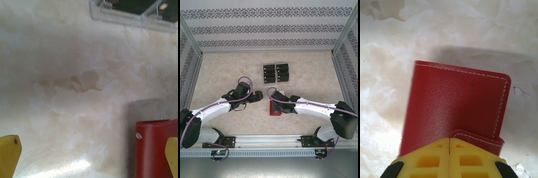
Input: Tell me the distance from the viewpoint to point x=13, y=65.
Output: 14.6 cm.
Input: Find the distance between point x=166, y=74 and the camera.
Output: That's 26.8 cm.
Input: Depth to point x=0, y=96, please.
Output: Close to 13.9 cm.
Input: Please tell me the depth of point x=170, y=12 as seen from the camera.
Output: I'd estimate 24.4 cm.
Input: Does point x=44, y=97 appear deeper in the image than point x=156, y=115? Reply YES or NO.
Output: NO
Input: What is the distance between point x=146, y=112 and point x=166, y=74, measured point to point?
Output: I get 8.9 cm.
